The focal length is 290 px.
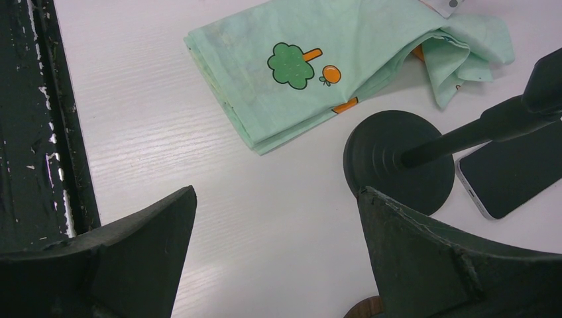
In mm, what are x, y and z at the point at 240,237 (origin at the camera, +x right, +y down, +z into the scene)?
(-34, 69, 255)

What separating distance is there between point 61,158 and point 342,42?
29.2 cm

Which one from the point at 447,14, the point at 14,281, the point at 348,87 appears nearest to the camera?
the point at 14,281

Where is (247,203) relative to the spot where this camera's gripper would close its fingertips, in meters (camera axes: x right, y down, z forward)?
(-0.028, 0.023, 0.113)

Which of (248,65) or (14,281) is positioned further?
(248,65)

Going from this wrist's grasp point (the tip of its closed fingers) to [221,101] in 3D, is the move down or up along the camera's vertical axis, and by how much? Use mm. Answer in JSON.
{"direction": "up", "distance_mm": 73}

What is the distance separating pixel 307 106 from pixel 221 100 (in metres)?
0.08

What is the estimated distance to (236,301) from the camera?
24.2 cm

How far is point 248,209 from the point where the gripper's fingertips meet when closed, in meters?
0.12

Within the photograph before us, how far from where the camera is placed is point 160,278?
4.11 inches

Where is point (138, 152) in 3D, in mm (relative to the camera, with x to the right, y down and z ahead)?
(-129, -7, 261)

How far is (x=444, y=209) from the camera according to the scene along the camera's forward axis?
0.29 m

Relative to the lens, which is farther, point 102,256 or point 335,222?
point 335,222

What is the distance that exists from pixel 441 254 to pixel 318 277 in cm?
19.8

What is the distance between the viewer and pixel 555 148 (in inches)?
12.28

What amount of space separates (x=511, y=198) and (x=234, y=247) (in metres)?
0.28

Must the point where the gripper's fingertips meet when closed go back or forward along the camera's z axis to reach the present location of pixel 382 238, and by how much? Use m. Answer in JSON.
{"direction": "back", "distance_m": 0.034}

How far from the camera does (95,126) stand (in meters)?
0.26

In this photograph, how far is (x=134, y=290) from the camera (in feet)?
0.28

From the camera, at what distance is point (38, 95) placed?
0.852 feet

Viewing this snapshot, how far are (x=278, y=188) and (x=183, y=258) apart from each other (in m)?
0.15

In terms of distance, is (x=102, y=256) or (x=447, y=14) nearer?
(x=102, y=256)

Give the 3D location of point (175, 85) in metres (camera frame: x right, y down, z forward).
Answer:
(-0.102, -0.074, 0.280)

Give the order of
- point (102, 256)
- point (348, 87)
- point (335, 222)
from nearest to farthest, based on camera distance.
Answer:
point (102, 256), point (335, 222), point (348, 87)

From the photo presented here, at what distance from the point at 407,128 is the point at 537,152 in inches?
6.10

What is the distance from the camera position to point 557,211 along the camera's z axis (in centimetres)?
30.4

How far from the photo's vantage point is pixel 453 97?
12.60 inches
